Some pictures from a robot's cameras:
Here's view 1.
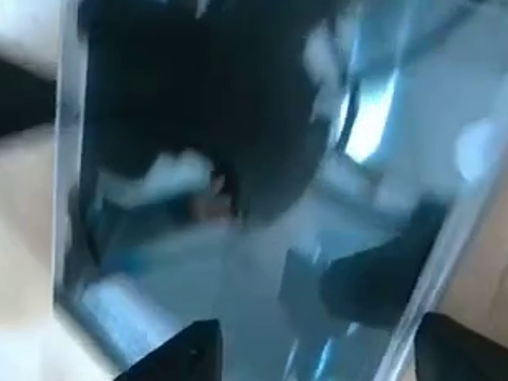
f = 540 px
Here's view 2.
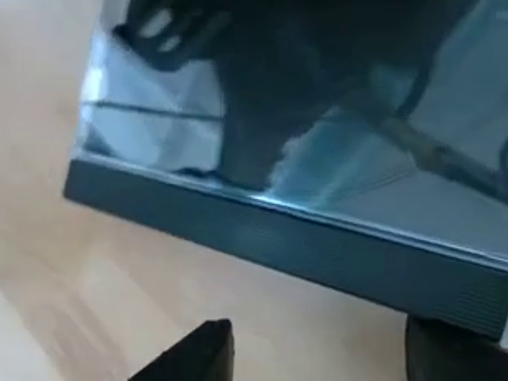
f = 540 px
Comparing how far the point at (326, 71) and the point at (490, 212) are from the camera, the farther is the point at (326, 71).
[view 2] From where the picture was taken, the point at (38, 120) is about 19.1 centimetres away.
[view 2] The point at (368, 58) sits 11.4 centimetres from the camera.
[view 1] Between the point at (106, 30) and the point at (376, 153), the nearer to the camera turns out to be the point at (376, 153).
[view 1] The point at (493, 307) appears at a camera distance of 8.0 centimetres.
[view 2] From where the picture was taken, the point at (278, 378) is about 12.3 centimetres away.
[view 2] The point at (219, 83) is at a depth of 13.6 centimetres.
